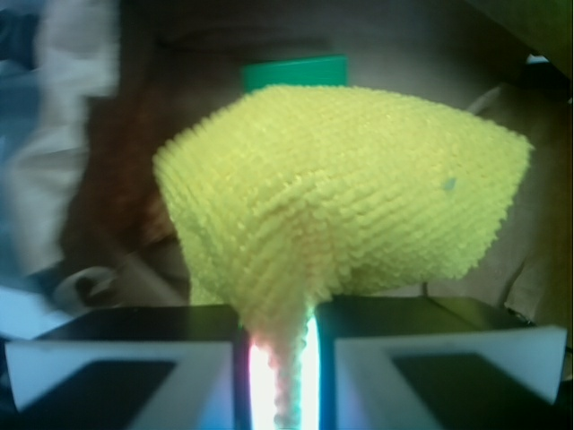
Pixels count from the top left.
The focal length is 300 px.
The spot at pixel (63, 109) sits 0.086 m from the camera.
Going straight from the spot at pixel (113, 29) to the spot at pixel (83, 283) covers 0.078 m.
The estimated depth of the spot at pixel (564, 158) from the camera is 0.164 m.
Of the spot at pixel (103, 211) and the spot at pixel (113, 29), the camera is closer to the spot at pixel (113, 29).
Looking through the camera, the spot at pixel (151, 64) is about 0.183 m away.
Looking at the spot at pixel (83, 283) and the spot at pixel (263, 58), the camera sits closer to the spot at pixel (83, 283).
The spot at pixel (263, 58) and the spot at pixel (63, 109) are 0.140 m apart.
